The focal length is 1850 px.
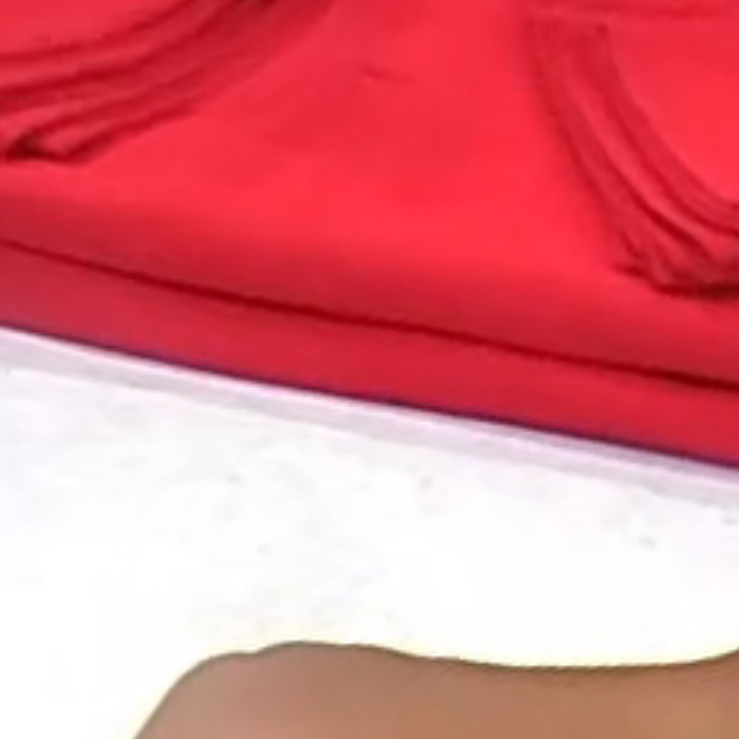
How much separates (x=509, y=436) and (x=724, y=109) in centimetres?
20.4

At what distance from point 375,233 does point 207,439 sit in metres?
0.108

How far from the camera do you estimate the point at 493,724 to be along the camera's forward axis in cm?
22.4

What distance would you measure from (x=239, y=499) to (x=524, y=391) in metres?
0.117

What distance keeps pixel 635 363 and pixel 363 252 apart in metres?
0.116

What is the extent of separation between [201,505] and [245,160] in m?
0.170

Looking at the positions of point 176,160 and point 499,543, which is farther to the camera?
point 176,160

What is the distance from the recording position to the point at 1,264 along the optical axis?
749 mm

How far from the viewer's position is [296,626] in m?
0.672

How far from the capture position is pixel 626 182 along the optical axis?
0.716 meters

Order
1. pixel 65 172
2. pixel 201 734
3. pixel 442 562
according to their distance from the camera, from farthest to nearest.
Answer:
pixel 65 172 → pixel 442 562 → pixel 201 734

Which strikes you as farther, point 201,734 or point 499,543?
point 499,543

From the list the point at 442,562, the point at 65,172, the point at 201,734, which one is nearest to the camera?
the point at 201,734

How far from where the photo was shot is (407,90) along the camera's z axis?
787mm

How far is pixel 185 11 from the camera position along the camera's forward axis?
0.845 meters

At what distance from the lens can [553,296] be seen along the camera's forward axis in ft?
2.334

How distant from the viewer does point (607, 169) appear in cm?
72.1

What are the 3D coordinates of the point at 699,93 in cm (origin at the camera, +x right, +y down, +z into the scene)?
(14.7, -12.3, 81.8)

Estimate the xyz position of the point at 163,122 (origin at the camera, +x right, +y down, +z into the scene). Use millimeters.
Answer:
(-87, -104, 787)

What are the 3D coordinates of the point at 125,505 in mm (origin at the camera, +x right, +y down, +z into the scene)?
(-88, 49, 676)

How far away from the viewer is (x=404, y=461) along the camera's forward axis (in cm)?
69.7

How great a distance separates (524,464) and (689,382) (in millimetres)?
70
